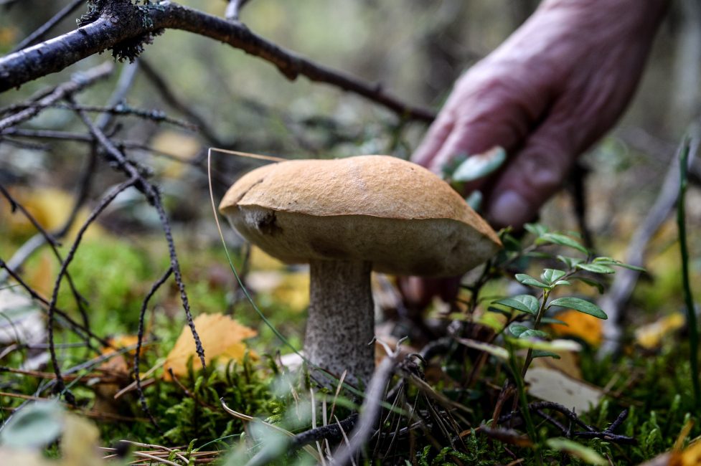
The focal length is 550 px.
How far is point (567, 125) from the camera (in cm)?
38.2
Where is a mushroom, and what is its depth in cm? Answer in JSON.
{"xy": [354, 239], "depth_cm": 21.5}
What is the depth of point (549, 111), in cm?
38.9
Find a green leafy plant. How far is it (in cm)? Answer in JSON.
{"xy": [545, 305], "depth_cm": 22.1}
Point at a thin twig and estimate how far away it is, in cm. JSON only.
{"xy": [163, 219], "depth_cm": 22.4}
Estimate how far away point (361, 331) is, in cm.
26.2
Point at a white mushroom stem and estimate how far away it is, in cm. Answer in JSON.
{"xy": [341, 319], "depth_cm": 26.0}
